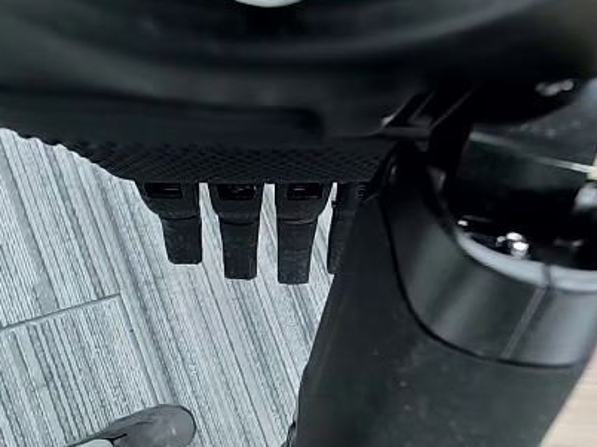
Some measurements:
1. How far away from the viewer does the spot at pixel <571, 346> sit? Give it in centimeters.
Maybe 5.3 centimeters.
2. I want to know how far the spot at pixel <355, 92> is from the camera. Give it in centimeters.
Depth: 5.7 centimeters.
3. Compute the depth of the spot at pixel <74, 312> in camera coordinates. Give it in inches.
The depth is 21.0 inches.
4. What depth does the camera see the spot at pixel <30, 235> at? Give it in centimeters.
Roughly 53.7 centimeters.
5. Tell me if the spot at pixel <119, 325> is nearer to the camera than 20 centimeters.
No
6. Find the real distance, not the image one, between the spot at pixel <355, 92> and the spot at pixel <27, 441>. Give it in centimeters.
It's about 60.4 centimeters.
